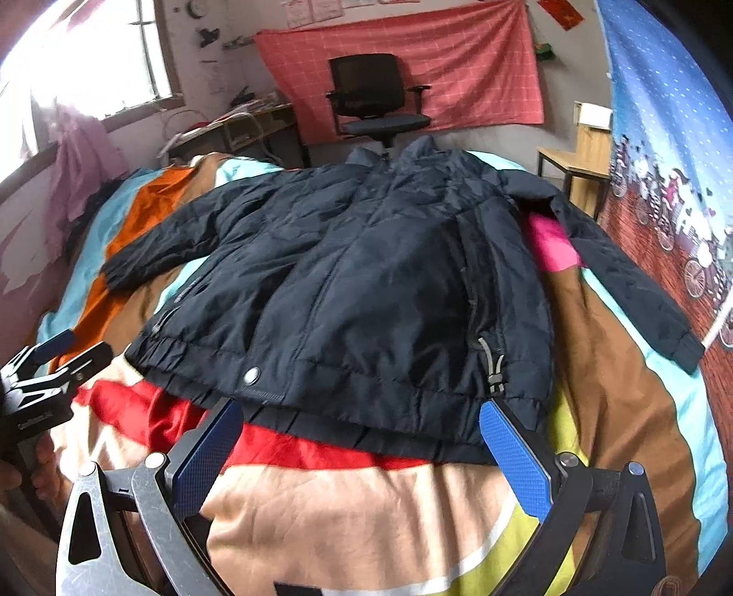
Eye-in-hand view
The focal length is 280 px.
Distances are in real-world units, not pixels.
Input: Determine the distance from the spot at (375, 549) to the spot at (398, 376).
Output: 0.14 m
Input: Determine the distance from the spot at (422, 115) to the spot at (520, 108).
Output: 0.85 m
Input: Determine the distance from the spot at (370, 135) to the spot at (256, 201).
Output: 1.08 m
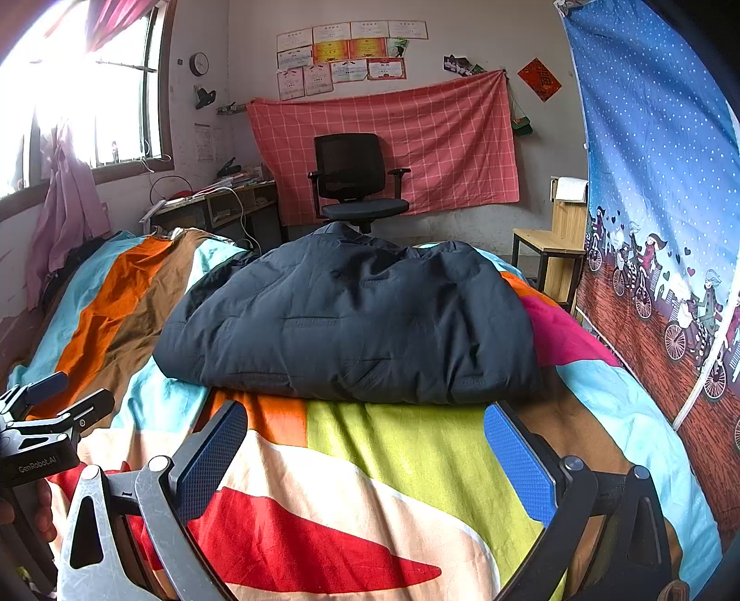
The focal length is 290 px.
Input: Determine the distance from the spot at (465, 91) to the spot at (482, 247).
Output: 1.25 m
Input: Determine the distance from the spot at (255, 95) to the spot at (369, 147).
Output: 1.00 m
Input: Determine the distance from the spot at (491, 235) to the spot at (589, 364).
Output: 1.98 m
